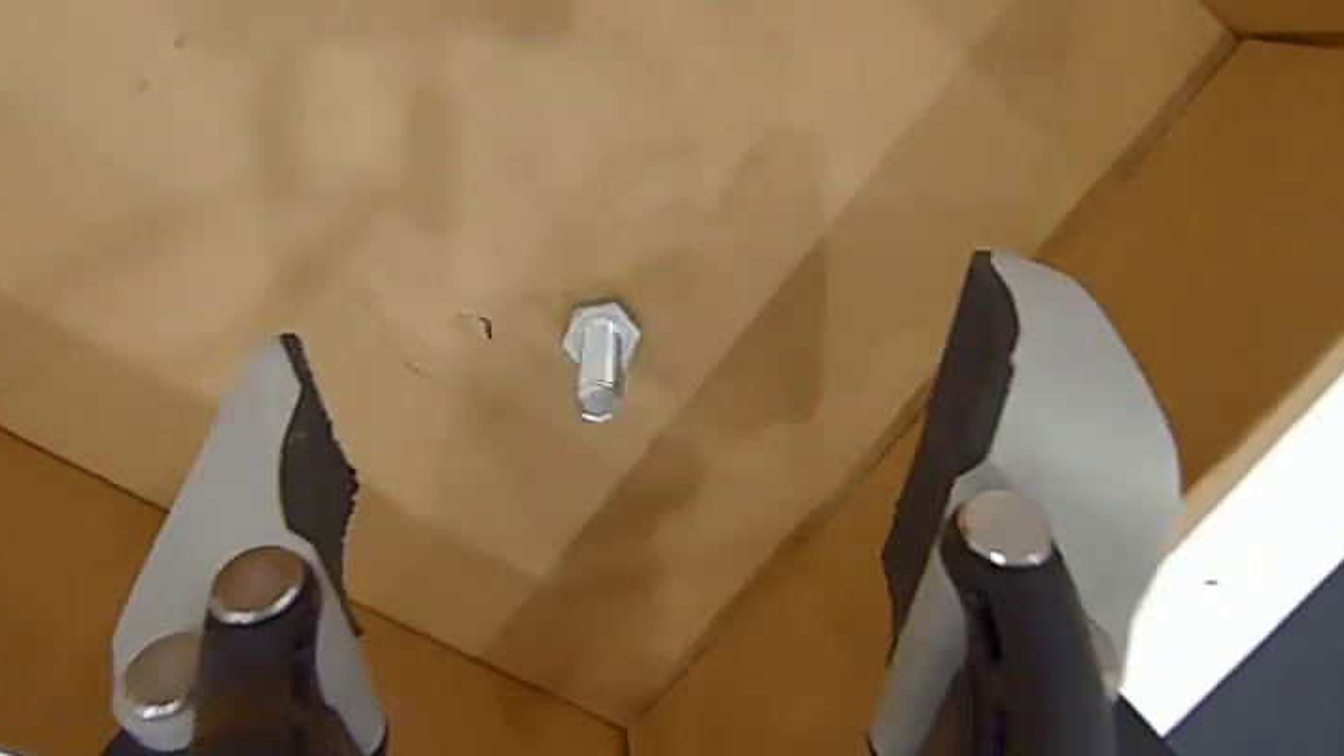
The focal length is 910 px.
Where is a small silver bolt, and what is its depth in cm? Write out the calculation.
Position in the image: (598, 358)
Opposite edges: (601, 301), (601, 422)
Size in pixels = 422 − 301 = 121 px
Physical size ≈ 2.3 cm
Depth = focal length × physical size / size in pixels = 910 × 2.3 / 121 = 17.3 cm
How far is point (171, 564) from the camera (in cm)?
9.2
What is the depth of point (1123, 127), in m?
0.18
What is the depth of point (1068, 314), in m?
0.10
